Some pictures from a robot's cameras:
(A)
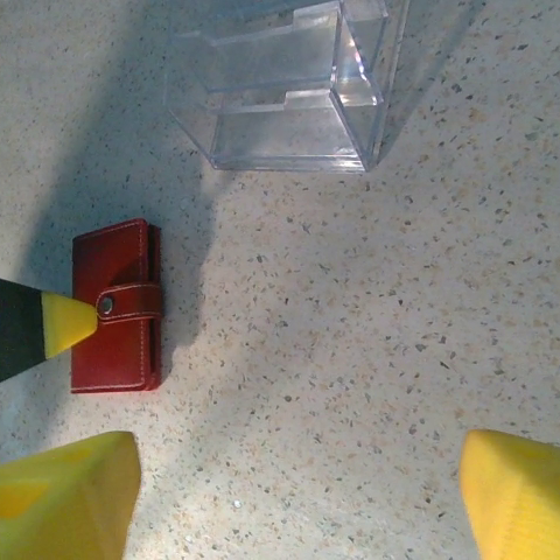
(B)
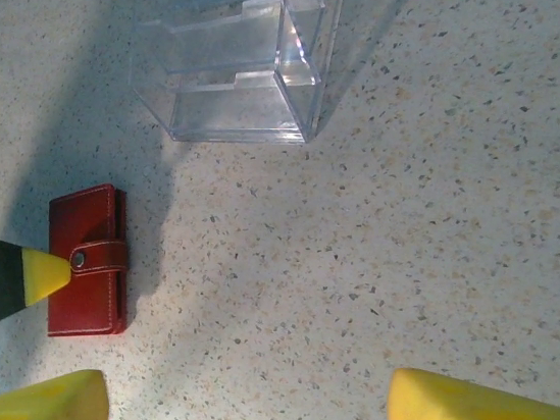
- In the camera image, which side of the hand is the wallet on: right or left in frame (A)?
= left
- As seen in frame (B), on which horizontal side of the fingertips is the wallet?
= left
